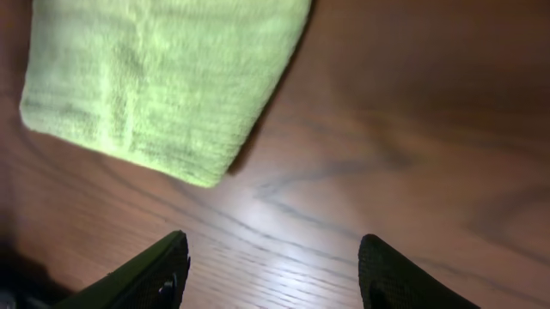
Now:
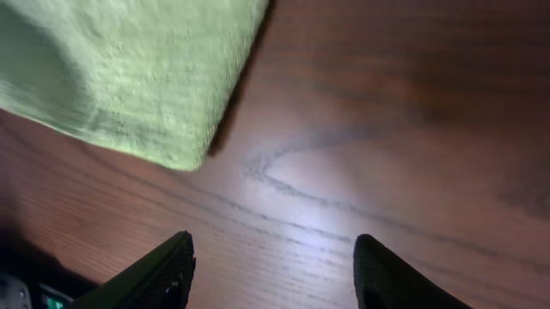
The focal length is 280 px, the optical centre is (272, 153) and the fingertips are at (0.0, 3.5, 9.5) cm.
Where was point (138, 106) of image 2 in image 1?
[169, 128]
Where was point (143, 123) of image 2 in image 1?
[172, 143]
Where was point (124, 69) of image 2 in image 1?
[158, 97]
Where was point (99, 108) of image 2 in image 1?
[132, 130]
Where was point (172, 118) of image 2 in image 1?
[199, 141]
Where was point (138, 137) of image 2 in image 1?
[166, 156]
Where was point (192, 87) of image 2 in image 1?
[222, 115]
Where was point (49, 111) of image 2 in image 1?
[86, 133]
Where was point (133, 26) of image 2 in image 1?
[172, 61]
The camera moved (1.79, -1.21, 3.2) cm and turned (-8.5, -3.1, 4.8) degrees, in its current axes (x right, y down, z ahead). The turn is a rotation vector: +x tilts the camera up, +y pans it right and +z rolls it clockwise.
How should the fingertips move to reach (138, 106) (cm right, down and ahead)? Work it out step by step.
In image 1: (169, 128)
Lens distortion: small
Corrected for the turn = (169, 128) rotated by (8.5, 3.1, -4.8) degrees = (180, 94)
Shift in x = 180 - 138 = 42 px
Pixels from centre = 180 - 272 = -92 px
Depth = (focal length * move right - pixels from centre * move ahead) / shift = (280 * 1.79 - (-92) * 3.2) / 42 = (501.2 - (-294.4)) / 42 = 795.6 / 42 = 18.9 cm
Right of the camera = (x - centre x) * depth / focal length = (138 - 272) * 18.9 / 280 = -9.0 cm
Down from the camera = (y - centre y) * depth / focal length = (106 - 153) * 18.9 / 280 = -3.2 cm
From the fingertips = (right, down, depth) - fingertips = (-9.0, -3.2, 18.9) - (0.0, 3.5, 9.5) = (-9.0, -6.7, 9.4) cm
If I closed now, would that point be between the fingertips? no
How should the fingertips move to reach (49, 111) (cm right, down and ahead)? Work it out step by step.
In image 1: (86, 133)
Lens distortion: small
Corrected for the turn = (86, 133) rotated by (8.5, 3.1, -4.8) degrees = (101, 107)
Shift in x = 101 - 49 = 52 px
Pixels from centre = 101 - 272 = -171 px
Depth = (focal length * move right - pixels from centre * move ahead) / shift = (280 * 1.79 - (-171) * 3.2) / 52 = (501.2 - (-547.2)) / 52 = 1048.4 / 52 = 20.2 cm
Right of the camera ~ -16.3 cm
Down from the camera ~ -3.1 cm
From the fingertips = (right, down, depth) - fingertips = (-16.3, -3.1, 20.2) - (0.0, 3.5, 9.5) = (-16.3, -6.6, 10.7) cm
If I closed now, would that point be between the fingertips? no
